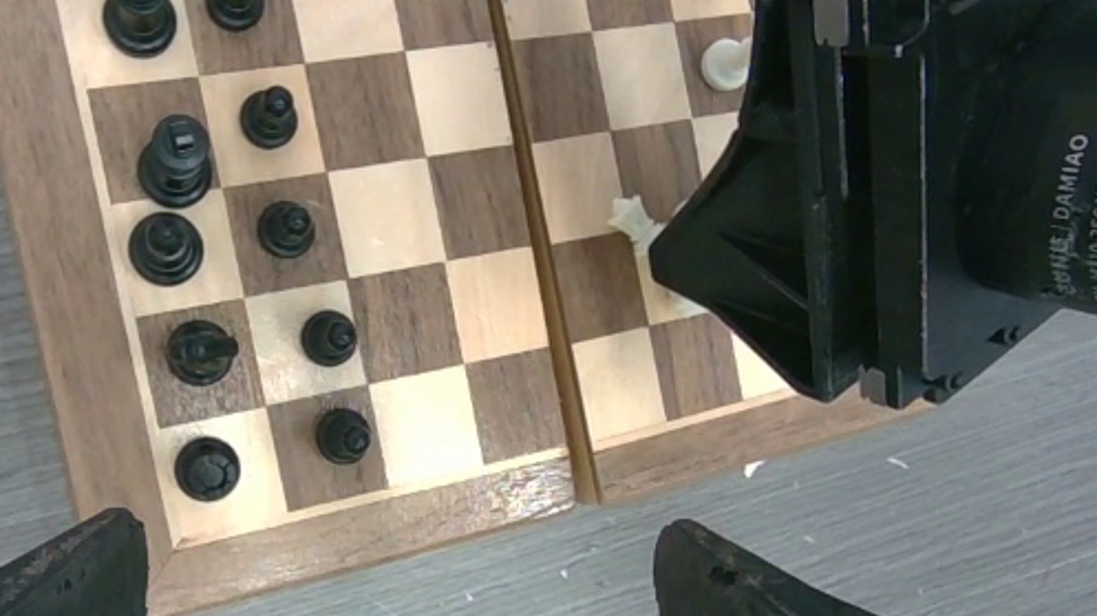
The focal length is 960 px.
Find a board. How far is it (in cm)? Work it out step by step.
Pixel: (369, 40)
Edges: (21, 258), (516, 157)
Apparent size = √((516 − 21)² + (258 − 157)²) = 505 px
Actual size ≈ 14.3 cm
Distance from the camera = focal length × actual size / apparent size = 960 × 14.3 / 505 = 27.2 cm
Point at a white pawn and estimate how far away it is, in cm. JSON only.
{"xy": [727, 54], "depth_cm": 30.1}
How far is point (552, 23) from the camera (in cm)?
28.7
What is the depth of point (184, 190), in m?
0.25
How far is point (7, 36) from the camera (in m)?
0.24
